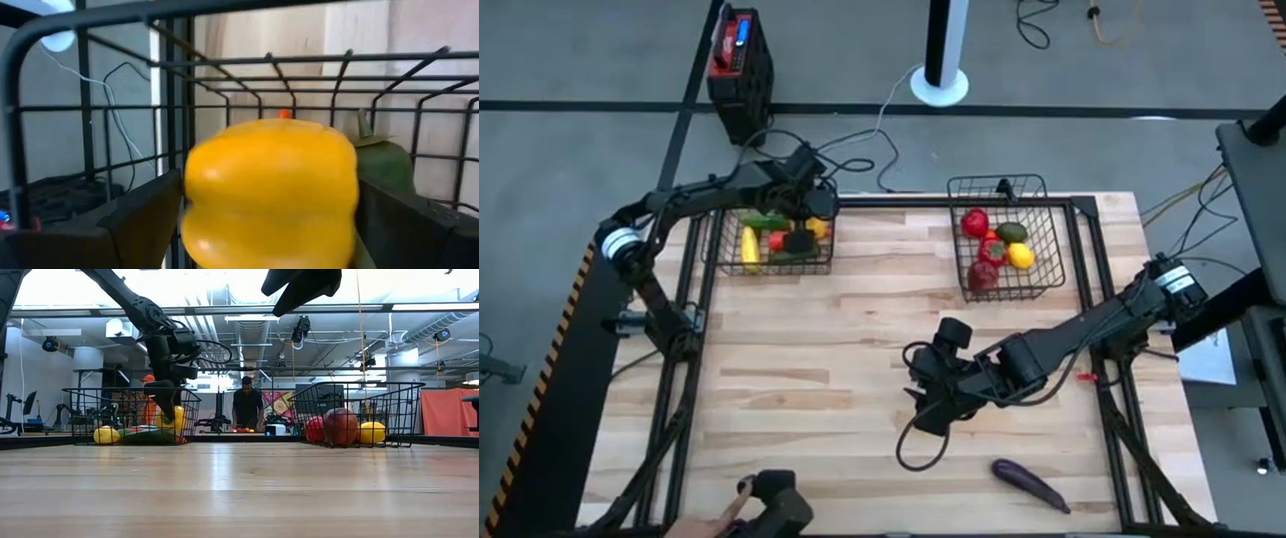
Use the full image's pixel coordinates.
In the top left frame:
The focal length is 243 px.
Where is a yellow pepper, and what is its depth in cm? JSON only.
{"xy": [271, 196], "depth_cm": 8.5}
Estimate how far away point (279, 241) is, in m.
0.088
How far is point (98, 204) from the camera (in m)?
1.149
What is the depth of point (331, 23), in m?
0.160
